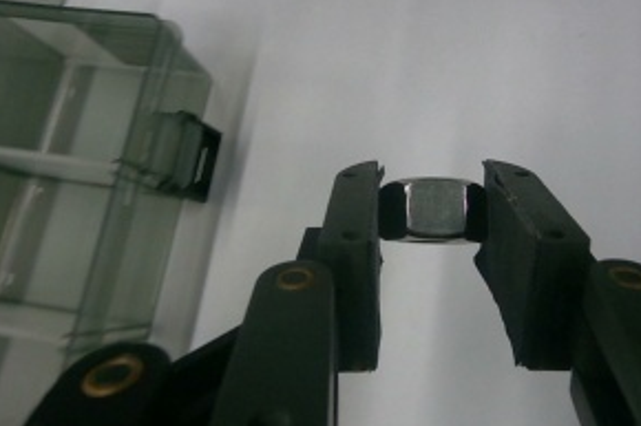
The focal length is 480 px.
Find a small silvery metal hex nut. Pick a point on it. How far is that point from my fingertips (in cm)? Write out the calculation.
Where the fingertips would meet: at (434, 200), depth ~ 11.4 cm
Small silvery metal hex nut: at (429, 206), depth ~ 8.4 cm
Forward = object depth - fingertip depth = 8.4 - 11.4 = -3.0 cm
Right of the fingertips ~ -0.3 cm
Down from the fingertips ~ -0.1 cm
Total distance = sqrt(forward**2 + right**2 + down**2) = sqrt((-3.0)**2 + (-0.3)**2 + (-0.1)**2) = 3.0 cm
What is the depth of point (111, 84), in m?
0.189
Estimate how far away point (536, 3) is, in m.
0.187
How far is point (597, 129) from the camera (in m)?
0.173
